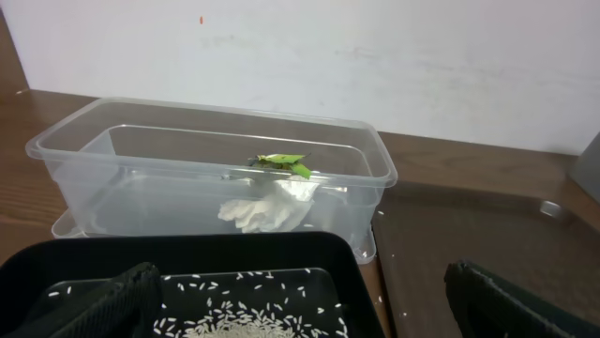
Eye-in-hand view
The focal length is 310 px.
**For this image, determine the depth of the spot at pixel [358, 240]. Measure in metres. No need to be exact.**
That's 0.31 metres.

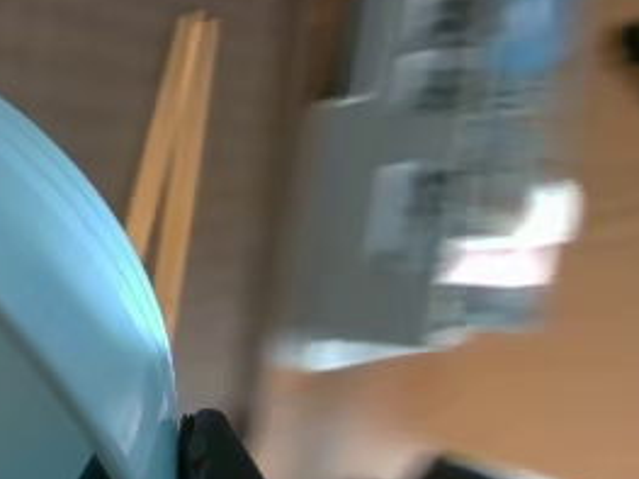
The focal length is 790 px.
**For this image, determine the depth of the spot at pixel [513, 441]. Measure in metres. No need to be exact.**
That's 1.09 metres.

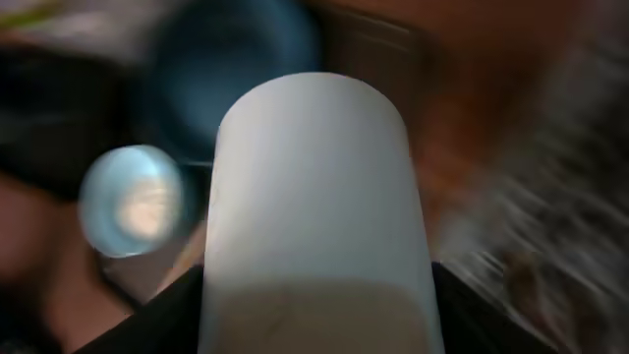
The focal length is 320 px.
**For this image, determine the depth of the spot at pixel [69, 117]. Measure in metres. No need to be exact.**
That's 0.42 metres.

